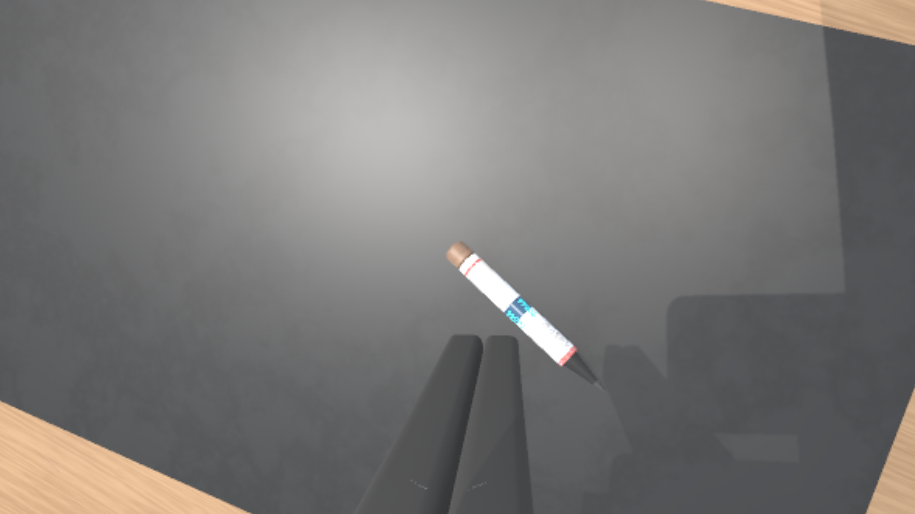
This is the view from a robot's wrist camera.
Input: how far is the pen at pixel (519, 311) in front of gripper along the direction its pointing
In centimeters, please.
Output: 14.1
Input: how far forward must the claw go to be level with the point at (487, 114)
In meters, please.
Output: 0.171
